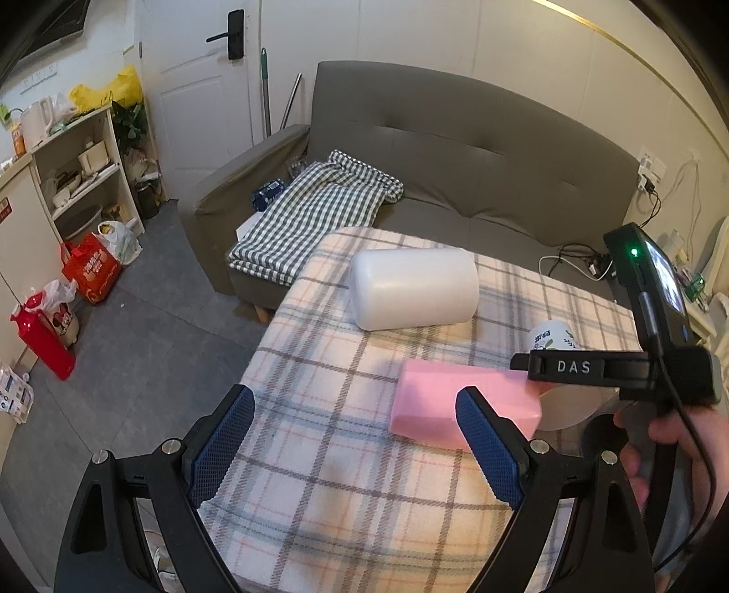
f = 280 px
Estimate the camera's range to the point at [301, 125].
Roughly 861 mm
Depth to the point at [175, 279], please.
Roughly 1006 mm
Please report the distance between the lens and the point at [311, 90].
Roughly 777 mm
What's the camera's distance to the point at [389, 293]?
Roughly 212 mm
